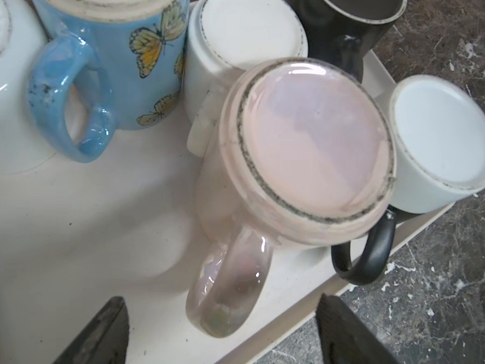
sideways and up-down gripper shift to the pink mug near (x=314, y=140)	4.0 cm to the right; 4.0 cm up.
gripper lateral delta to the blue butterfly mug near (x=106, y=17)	5.2 cm to the left.
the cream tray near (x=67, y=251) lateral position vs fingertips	10.5 cm to the left.
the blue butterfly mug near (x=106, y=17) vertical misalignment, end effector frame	8.5 cm up.
